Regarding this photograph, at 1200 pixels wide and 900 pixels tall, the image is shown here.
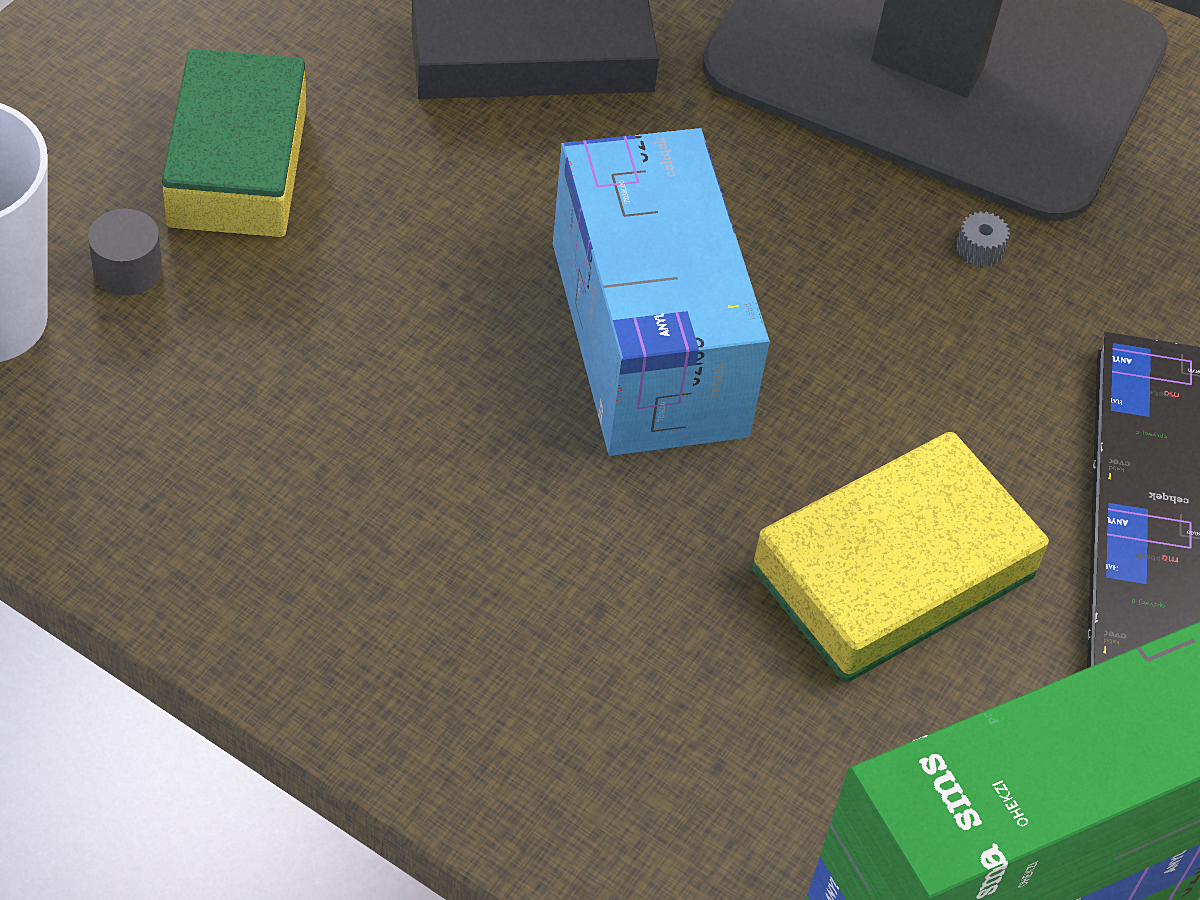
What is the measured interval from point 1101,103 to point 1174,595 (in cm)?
31.2

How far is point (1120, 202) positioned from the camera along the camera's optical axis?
4.182 ft

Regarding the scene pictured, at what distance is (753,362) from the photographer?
1.118 metres

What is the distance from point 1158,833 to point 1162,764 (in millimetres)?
38

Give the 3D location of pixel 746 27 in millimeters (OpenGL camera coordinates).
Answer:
(78, 226, -1316)

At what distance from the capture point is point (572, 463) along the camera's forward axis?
115.1 cm

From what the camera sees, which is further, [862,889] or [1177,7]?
[1177,7]

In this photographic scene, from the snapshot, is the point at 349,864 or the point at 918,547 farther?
the point at 349,864

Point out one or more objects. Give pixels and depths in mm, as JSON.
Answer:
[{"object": "sponge", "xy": [898, 555], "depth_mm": 1097}]

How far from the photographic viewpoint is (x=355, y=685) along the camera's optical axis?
1072 millimetres

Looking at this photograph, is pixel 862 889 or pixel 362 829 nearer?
pixel 862 889

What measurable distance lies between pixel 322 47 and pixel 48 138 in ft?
0.501

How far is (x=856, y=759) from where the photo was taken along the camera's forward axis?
106.9cm

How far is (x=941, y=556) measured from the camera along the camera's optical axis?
1.098m

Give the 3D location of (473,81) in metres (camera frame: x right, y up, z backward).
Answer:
(-0.065, 0.191, -1.274)

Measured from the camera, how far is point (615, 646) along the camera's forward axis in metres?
1.094

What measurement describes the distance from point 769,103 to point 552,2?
0.126m

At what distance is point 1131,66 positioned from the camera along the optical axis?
4.330 feet
